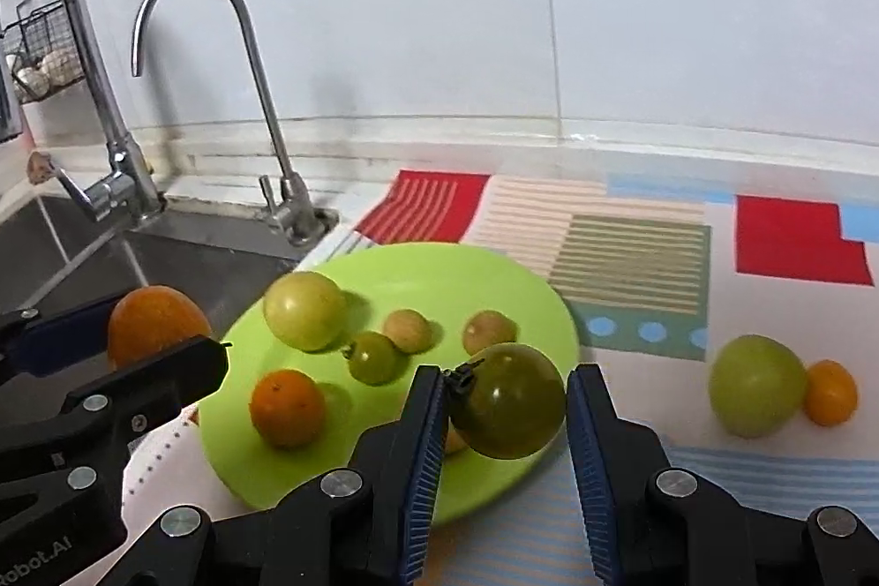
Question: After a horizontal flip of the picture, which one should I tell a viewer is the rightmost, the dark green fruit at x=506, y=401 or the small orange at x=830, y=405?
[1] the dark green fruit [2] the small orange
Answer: 1

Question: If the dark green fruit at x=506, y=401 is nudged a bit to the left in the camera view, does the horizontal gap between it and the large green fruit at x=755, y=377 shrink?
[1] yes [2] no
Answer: 2

